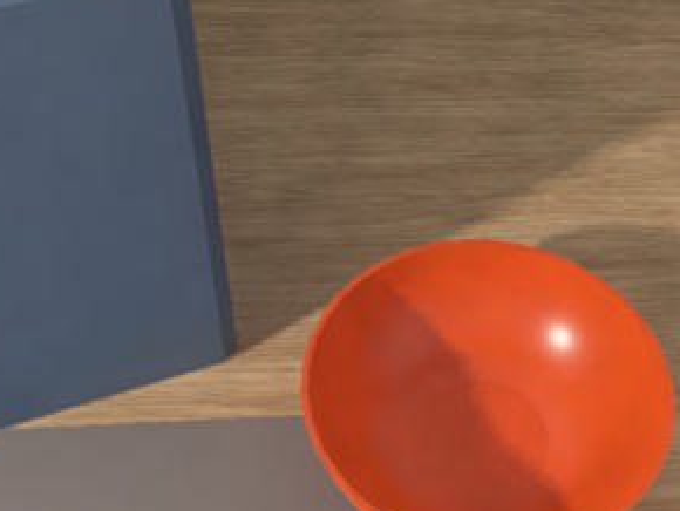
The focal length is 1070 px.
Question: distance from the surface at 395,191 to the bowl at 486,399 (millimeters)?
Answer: About 150 millimeters

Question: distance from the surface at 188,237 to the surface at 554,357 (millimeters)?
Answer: About 186 millimeters

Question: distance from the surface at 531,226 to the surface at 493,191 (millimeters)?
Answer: About 33 millimeters

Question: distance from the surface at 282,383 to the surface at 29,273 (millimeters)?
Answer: About 139 millimeters

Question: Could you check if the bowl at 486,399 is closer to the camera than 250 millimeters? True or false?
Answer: False

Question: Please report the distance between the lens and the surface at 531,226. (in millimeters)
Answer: About 595 millimeters

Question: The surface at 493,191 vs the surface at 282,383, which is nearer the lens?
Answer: The surface at 282,383

